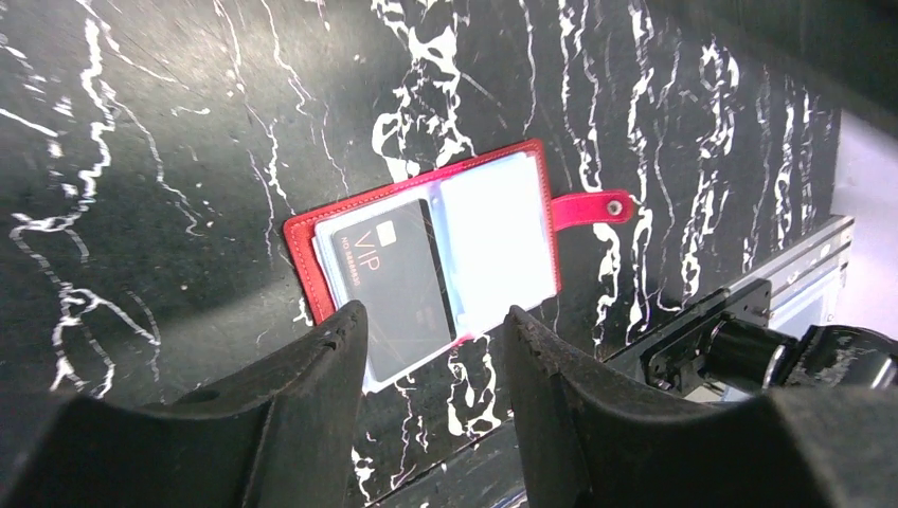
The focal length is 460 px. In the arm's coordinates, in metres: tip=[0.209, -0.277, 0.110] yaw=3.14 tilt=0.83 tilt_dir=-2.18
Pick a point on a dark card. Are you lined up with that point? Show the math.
Dark card: at (387, 288)
Where the gripper would land if it went straight down: (344, 263)
Offset right in the image ≈ 0.022 m
Offset up in the image ≈ -0.016 m
Image right, in the arm's axes = (cos(yaw), sin(yaw)) = (cos(3.14), sin(3.14)) = (-1.000, 0.002)
Image up, in the arm's axes = (-sin(yaw), cos(yaw)) = (-0.002, -1.000)
Move = offset right · image right + offset up · image up = 0.022 · (-1.000, 0.002) + (-0.016) · (-0.002, -1.000) = (-0.022, 0.016) m
Goal = tip + move = (0.209, -0.277) + (-0.022, 0.016) = (0.187, -0.261) m
Length of the move = √((-0.022)² + 0.016²) = 0.027 m
Lined up (within 0.02 m)? 0.027 ≥ 0.02, so no
